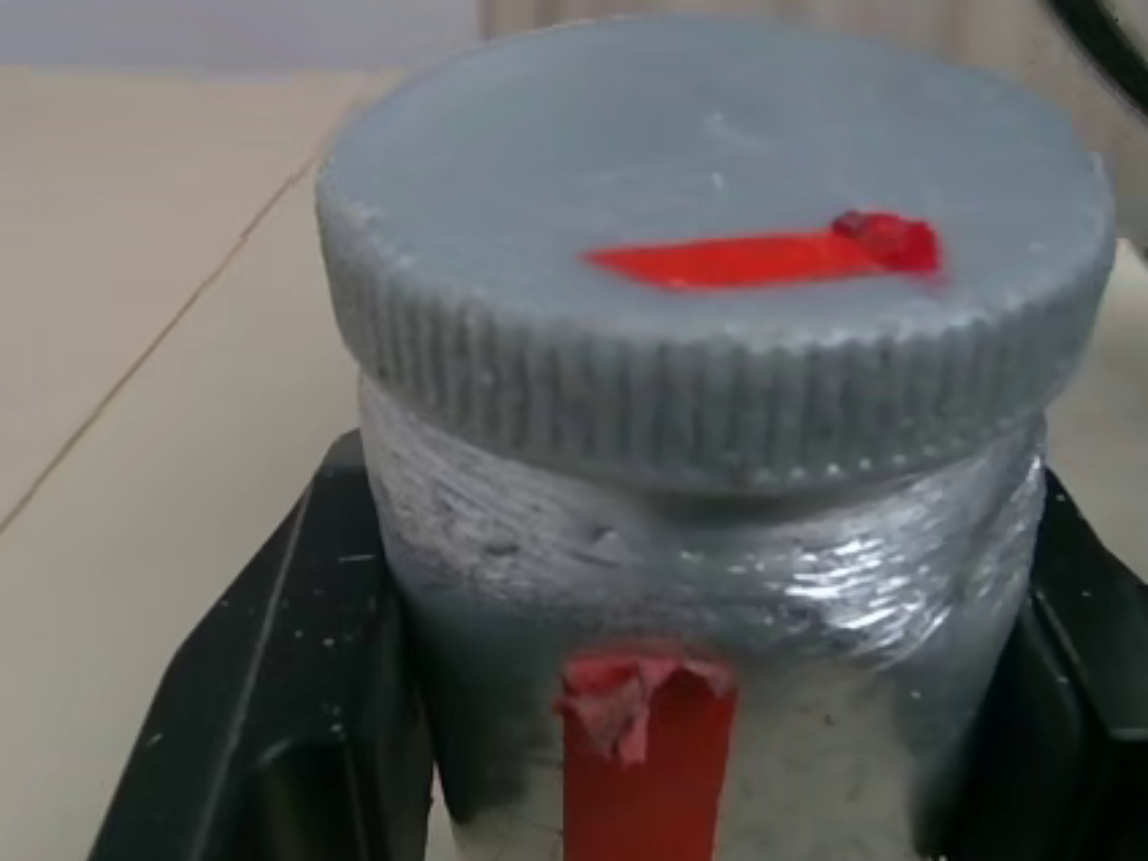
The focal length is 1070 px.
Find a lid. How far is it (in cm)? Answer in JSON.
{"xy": [561, 144], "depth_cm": 6.5}
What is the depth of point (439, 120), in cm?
6.8
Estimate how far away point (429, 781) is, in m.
0.074
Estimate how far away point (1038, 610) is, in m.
0.066
